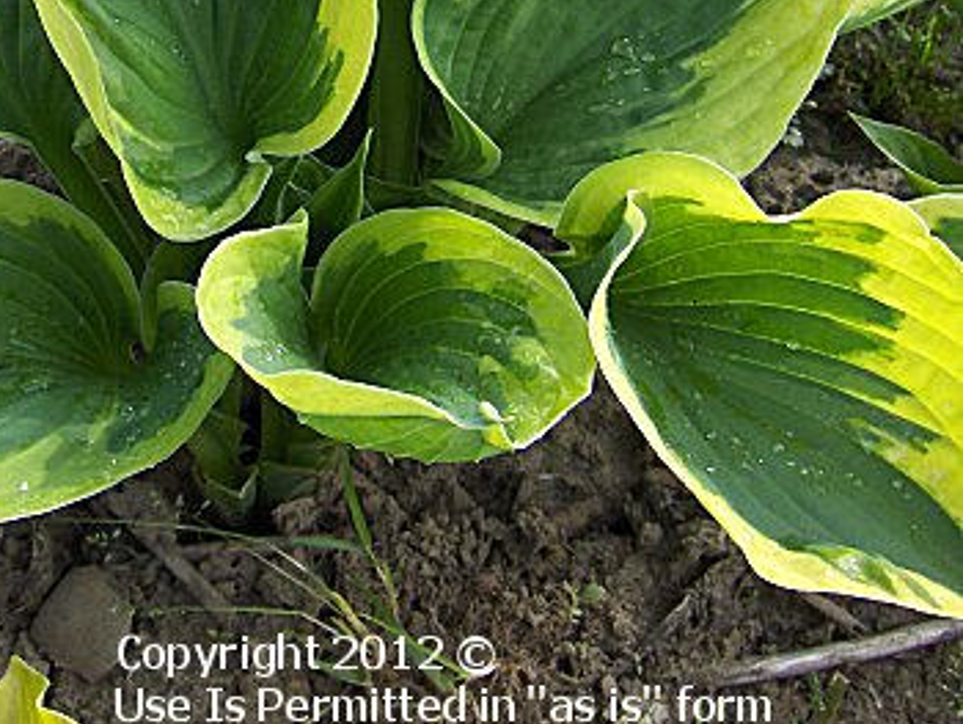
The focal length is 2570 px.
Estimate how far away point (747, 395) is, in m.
0.74
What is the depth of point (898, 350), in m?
0.72
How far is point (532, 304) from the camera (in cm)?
74.1
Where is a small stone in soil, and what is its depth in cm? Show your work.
Pixel: (83, 623)
Endpoints: (75, 673), (92, 568)
Size in pixels = sqrt((92 - 75)**2 + (673 - 568)**2) = 106 px
Physical size ~ 3.6 cm
Depth = focal length * physical size / size in pixels = 2570 * 3.6 / 106 = 87.3 cm
